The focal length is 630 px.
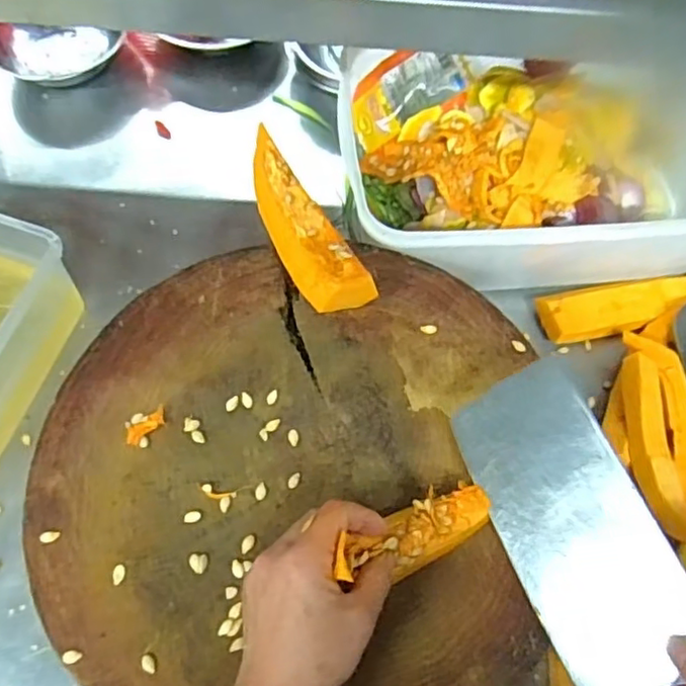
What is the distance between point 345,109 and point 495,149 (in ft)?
0.485

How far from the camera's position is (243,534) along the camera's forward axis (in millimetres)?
443

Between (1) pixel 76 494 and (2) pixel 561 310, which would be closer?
(1) pixel 76 494

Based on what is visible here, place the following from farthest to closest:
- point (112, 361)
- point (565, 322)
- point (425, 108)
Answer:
point (425, 108) → point (565, 322) → point (112, 361)

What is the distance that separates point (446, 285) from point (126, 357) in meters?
0.268

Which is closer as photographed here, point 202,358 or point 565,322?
point 202,358

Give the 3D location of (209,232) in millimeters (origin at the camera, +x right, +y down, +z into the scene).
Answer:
(-143, -116, 687)

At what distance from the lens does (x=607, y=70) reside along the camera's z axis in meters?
0.666

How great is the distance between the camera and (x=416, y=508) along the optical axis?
424mm

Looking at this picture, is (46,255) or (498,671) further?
(46,255)

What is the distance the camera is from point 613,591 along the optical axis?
37.7cm

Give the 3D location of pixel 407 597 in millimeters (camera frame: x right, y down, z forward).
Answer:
(44, 177, 425)

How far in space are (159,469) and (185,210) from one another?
33.2 cm

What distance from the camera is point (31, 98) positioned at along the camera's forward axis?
0.768 meters

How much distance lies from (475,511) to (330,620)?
139 millimetres

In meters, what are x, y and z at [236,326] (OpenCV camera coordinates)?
(-0.087, -0.012, 0.515)

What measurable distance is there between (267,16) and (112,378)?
301 millimetres

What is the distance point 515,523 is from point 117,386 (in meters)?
0.312

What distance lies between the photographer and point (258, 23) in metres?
0.498

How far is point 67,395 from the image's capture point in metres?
0.486

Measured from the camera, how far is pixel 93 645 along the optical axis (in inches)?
16.00

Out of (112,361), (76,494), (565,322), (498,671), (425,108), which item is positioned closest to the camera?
(498,671)

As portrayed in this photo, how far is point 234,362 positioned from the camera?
0.501 metres
